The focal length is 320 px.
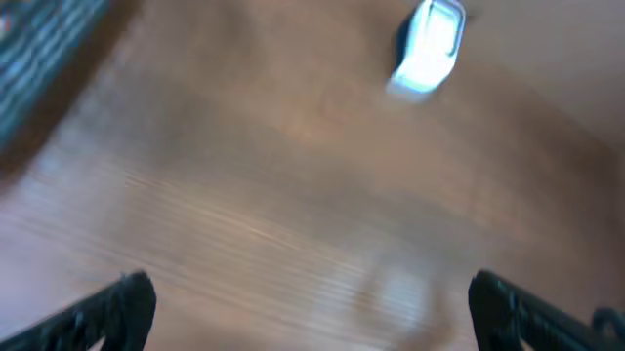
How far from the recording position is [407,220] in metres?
0.497

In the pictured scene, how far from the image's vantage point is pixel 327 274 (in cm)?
42.2

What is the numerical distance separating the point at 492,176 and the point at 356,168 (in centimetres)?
30.8

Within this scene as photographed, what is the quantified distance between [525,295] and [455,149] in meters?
0.557

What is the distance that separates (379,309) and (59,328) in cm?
43.4

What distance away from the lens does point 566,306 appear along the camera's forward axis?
616 millimetres

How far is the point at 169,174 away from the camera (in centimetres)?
36.8

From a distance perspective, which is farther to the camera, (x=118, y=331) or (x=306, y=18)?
(x=306, y=18)

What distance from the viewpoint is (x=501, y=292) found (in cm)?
7.7

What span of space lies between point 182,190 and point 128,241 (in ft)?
0.251

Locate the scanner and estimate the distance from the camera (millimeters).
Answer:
(429, 49), 514 millimeters

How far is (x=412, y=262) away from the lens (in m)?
0.483

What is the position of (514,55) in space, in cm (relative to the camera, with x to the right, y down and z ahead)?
(44.0, -26.6, 68.6)

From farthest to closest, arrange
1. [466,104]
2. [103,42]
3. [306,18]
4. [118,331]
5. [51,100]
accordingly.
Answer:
1. [466,104]
2. [306,18]
3. [103,42]
4. [51,100]
5. [118,331]

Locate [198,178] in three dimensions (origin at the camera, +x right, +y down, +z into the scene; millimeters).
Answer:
(-137, 3, 380)

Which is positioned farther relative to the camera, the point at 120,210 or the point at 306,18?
the point at 306,18

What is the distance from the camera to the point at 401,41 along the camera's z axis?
1.804 feet

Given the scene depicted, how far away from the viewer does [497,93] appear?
678 millimetres
